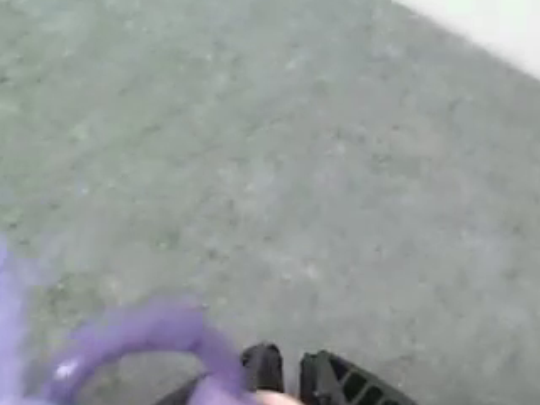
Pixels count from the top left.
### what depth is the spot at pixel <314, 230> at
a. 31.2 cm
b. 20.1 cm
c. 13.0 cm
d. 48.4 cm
a.

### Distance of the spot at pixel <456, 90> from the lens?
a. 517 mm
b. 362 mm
b.

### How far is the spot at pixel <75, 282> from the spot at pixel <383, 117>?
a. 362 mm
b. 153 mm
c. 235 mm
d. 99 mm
b.

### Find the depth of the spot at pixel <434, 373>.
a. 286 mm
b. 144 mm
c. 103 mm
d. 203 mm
a.

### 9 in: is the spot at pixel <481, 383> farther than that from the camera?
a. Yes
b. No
a.

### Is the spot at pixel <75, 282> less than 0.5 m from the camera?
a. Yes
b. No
a.

